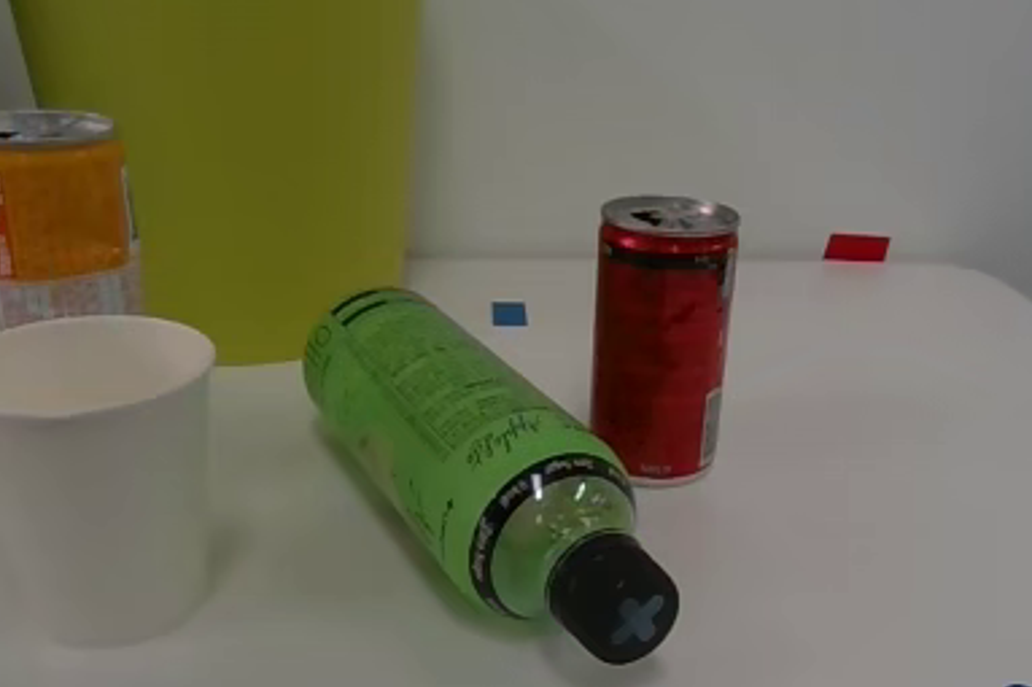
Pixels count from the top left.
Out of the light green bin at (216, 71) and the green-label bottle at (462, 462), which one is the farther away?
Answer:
The light green bin
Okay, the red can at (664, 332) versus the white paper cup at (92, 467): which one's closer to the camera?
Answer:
The white paper cup
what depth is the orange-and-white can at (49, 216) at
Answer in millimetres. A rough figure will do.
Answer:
329 mm
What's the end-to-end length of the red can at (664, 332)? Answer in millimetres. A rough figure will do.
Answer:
111 mm
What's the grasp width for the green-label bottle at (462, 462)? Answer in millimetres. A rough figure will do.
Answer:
64 mm
